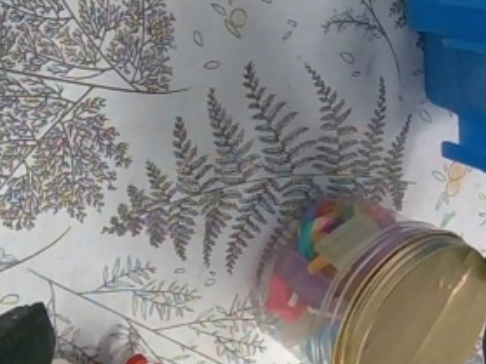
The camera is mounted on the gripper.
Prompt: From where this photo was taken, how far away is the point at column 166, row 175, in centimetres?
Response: 30.6 cm

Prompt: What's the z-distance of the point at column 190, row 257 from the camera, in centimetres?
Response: 32.3 cm

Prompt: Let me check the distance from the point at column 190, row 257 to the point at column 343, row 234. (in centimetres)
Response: 6.6 cm

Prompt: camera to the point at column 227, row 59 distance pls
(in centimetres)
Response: 30.6 cm

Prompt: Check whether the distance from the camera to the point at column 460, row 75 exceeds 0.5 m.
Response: No

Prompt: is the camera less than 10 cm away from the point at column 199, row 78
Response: No

